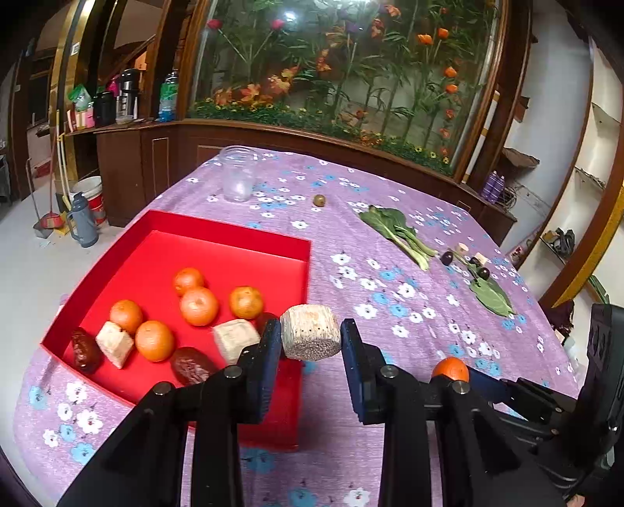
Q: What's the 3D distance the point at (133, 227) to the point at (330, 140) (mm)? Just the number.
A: 1199
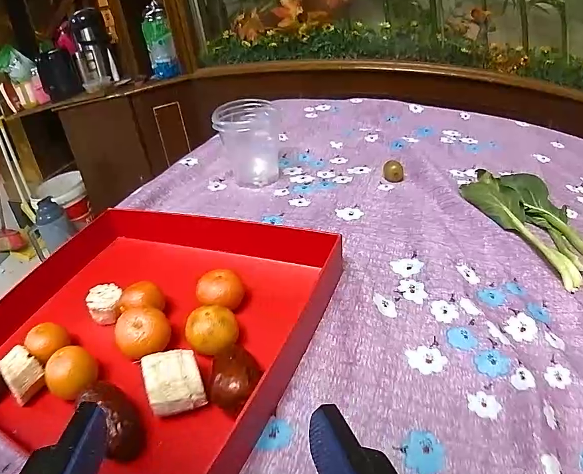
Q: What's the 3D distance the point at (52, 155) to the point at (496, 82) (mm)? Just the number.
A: 2102
